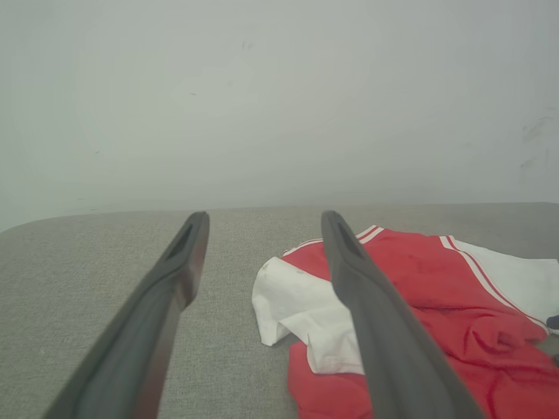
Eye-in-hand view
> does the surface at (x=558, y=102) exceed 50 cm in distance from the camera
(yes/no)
Yes
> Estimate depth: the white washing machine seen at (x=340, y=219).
Not found
